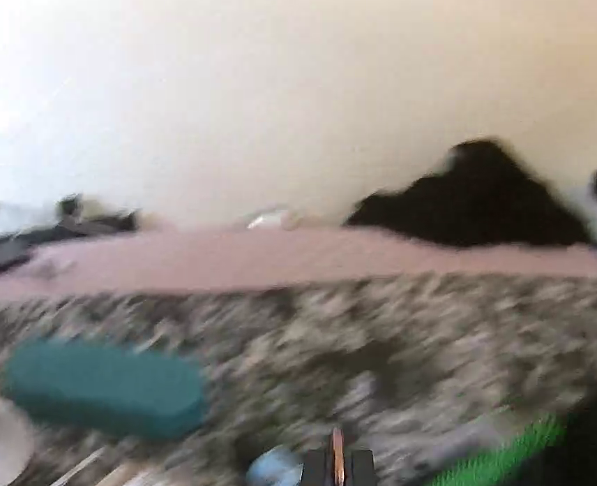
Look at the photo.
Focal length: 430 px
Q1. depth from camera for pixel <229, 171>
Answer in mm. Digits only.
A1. 699

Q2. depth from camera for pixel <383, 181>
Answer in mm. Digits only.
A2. 747

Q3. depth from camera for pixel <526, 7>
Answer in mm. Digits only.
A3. 637

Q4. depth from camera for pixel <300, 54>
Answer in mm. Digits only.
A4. 638

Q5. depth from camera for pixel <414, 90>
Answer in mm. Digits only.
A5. 685

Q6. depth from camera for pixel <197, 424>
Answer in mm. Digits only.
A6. 301

